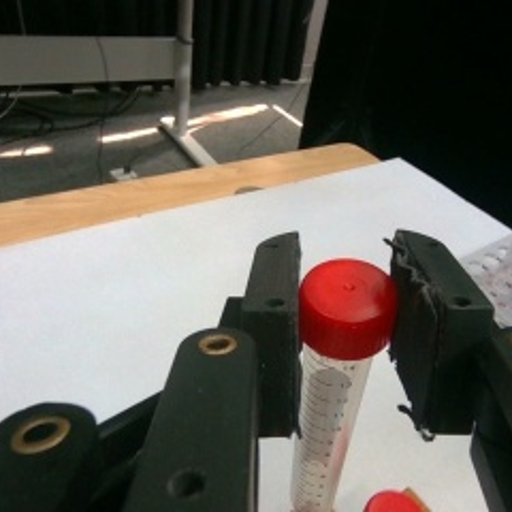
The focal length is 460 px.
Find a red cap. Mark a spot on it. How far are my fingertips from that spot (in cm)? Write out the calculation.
Where the fingertips would meet: pixel (345, 284), depth ≈ 11.2 cm
Red cap: pixel (348, 293), depth ≈ 9.1 cm
Ahead = object depth − fingertip depth = 9.1 − 11.2 = -2.1 cm
Right of the fingertips ≈ -0.1 cm
Down from the fingertips ≈ 0.1 cm
Straight-line distance = √(ahead² + right² + down²) = √((-2.1)² + (-0.1)² + 0.1²) = 2.1 cm
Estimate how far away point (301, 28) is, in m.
2.522
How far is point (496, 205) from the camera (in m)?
1.210
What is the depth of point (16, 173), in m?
1.504
